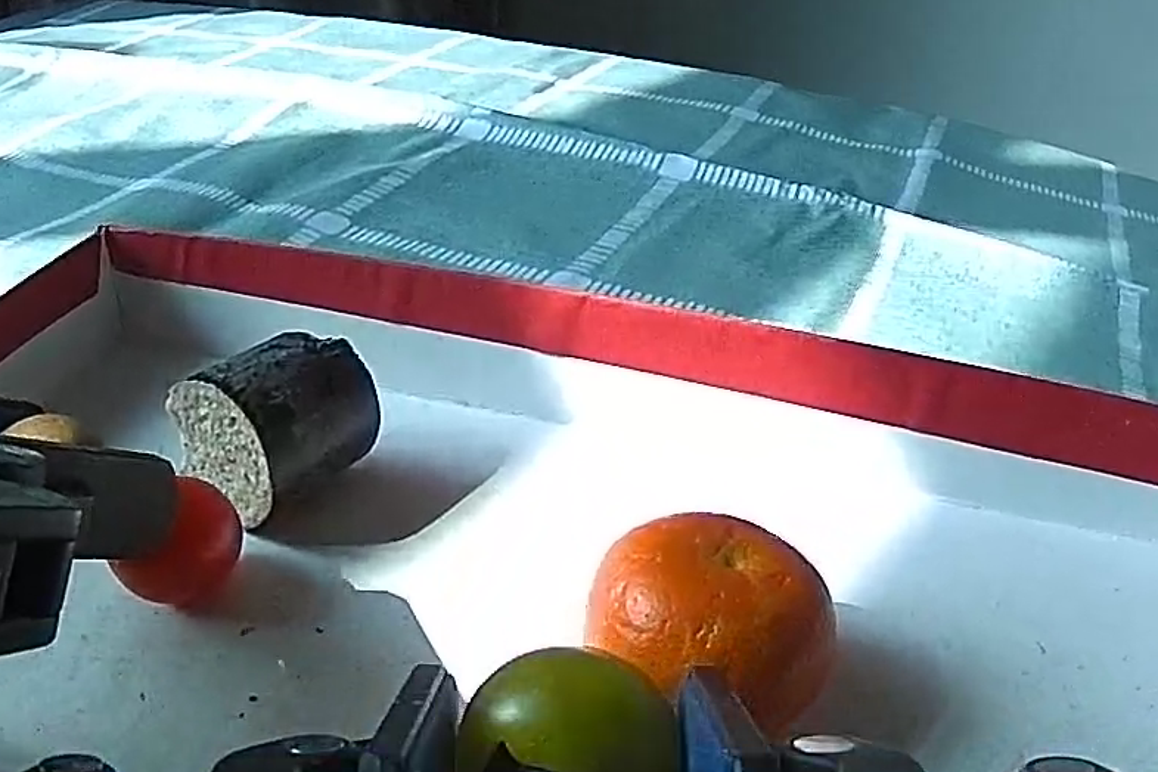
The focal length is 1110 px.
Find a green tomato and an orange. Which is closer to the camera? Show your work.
Green tomato: pixel (564, 747), depth ≈ 12.7 cm
Orange: pixel (695, 588), depth ≈ 18.0 cm
Depths: 12.7 < 18.0
Closer to the camera: green tomato
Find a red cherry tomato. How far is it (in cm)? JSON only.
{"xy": [195, 561], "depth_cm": 20.0}
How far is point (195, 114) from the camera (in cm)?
45.6
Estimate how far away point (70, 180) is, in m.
0.397
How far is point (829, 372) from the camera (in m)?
0.250
